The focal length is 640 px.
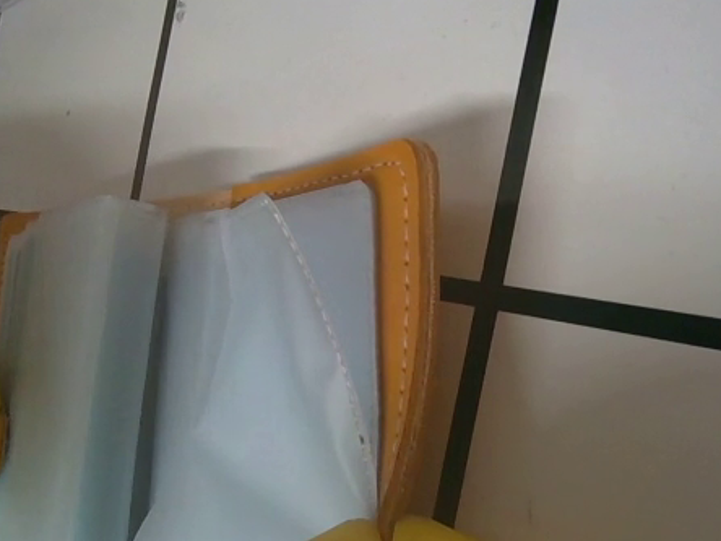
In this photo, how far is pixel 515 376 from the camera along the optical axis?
0.094 m

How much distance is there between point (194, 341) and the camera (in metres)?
0.126

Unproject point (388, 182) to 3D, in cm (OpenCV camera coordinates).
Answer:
(0.5, -1.4, 10.6)

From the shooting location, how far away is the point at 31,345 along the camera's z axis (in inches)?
5.70

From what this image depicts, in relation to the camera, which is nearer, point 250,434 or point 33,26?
point 250,434

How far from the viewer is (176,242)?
0.137m

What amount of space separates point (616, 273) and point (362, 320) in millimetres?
38

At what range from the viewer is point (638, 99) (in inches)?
3.57

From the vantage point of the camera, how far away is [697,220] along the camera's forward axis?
0.083 meters

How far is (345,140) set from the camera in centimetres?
12.2

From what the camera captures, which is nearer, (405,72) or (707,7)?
(707,7)

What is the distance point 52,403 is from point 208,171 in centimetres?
5.9

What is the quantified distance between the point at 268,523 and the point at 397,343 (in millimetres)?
38

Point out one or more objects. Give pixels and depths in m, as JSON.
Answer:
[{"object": "holder", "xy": [410, 298], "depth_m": 0.098}]

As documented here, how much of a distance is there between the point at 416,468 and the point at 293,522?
0.073 feet

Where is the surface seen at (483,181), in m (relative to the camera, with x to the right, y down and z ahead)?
(0.020, -0.014, 0.103)

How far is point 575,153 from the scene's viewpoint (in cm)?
9.5

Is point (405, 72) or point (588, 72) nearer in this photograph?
point (588, 72)
